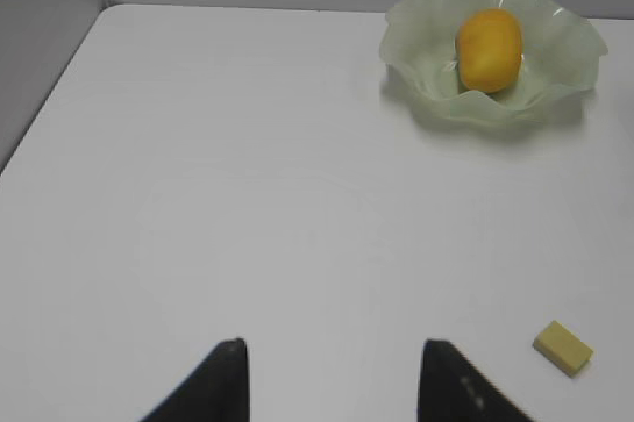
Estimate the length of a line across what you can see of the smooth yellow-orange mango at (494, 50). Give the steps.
True size: about 6.0 cm
Opposite edges: (457, 50), (521, 50)
Size in pixels = 521 - 457 = 64 px
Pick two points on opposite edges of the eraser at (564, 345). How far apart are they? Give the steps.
True size: about 2.3 cm
Opposite edges: (551, 362), (573, 336)
Size in pixels = sqrt((573 - 551)^2 + (362 - 336)^2) = 34 px
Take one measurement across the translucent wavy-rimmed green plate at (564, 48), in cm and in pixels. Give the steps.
True size: about 19.6 cm
Opposite edges: (384, 38), (596, 72)
Size in pixels = sqrt((596 - 384)^2 + (72 - 38)^2) = 215 px
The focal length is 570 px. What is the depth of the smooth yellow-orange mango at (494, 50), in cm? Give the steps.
Distance from the camera = focal length * true size / size in pixels = 570 * 6.0 / 64 = 53.4 cm
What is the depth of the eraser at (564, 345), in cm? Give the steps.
Distance from the camera = focal length * true size / size in pixels = 570 * 2.3 / 34 = 38.6 cm
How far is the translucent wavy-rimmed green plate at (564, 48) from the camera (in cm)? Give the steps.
Distance from the camera = focal length * true size / size in pixels = 570 * 19.6 / 215 = 52.0 cm
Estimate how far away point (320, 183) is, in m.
0.497
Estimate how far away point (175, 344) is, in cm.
39.4
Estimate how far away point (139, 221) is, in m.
0.469
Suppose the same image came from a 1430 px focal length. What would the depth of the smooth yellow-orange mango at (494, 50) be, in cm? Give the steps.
Distance from the camera = focal length * true size / size in pixels = 1430 * 6.0 / 64 = 134.1 cm
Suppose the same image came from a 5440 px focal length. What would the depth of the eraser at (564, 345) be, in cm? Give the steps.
Distance from the camera = focal length * true size / size in pixels = 5440 * 2.3 / 34 = 368.0 cm
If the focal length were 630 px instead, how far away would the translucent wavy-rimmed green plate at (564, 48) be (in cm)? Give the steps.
Distance from the camera = focal length * true size / size in pixels = 630 * 19.6 / 215 = 57.4 cm
